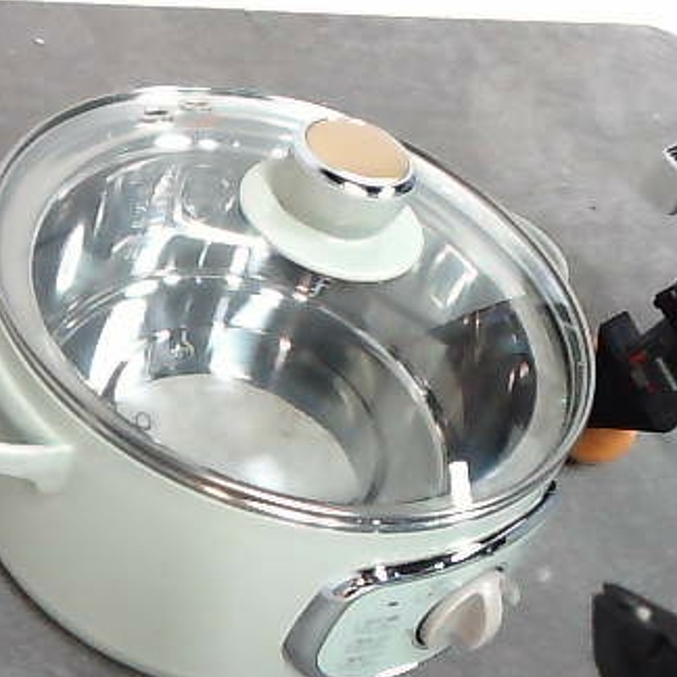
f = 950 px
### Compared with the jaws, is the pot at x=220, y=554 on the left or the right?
left

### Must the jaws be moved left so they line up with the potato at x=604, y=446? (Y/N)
N

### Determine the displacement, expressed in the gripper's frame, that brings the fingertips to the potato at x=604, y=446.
184 mm to the right, 124 mm down and 382 mm forward

